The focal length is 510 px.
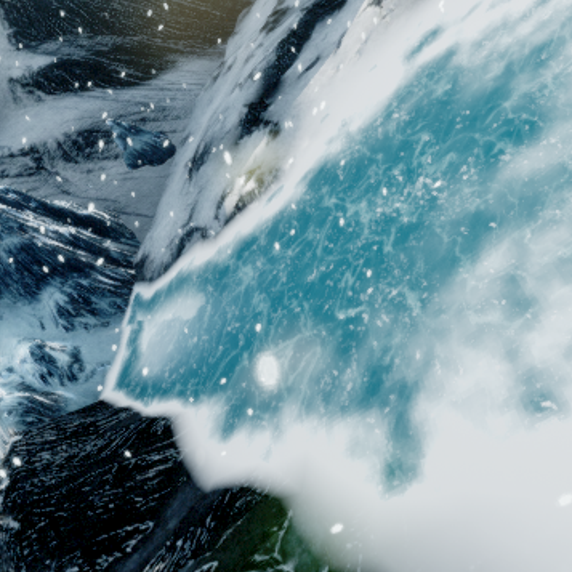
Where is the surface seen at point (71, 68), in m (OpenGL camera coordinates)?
(-8.28, 8.43, -18.91)

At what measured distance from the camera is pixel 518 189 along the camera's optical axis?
449 cm

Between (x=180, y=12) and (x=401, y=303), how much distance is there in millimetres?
20353

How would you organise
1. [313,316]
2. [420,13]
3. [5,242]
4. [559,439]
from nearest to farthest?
[559,439]
[313,316]
[420,13]
[5,242]

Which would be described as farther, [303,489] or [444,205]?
[444,205]

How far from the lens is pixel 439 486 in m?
3.53

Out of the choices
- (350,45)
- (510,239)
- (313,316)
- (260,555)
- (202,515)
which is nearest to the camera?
(260,555)

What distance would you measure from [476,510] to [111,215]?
13.7 meters

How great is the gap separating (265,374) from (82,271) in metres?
8.21

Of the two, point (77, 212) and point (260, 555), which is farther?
point (77, 212)

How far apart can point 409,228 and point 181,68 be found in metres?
16.1

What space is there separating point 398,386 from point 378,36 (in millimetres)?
6246

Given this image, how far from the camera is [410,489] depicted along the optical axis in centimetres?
368

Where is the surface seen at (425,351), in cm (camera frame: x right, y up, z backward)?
(116, -53, -438)

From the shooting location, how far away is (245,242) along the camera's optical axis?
28.1 ft

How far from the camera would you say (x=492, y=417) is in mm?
3573

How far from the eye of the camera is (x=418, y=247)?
5.15m

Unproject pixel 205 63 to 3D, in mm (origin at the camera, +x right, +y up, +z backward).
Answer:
(-2994, 8337, -18454)

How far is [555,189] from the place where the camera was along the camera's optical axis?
417 centimetres

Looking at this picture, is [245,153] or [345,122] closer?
[345,122]

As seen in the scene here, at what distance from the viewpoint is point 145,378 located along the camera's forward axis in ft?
30.2

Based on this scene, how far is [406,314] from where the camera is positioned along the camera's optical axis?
4.80 meters

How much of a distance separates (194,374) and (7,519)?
2.89 m
